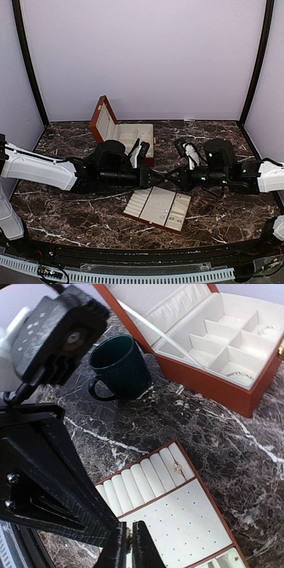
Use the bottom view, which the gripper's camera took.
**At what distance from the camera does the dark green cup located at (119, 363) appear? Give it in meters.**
It's about 0.299 meters away.

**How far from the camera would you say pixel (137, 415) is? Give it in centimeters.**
I'd say 34.1 centimeters.

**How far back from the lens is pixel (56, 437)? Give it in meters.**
0.113 meters from the camera.

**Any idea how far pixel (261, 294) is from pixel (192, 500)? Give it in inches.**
Close to 20.9 inches.

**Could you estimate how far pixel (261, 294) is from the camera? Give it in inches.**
Depth: 15.5 inches.

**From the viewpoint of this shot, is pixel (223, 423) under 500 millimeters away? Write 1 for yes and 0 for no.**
1

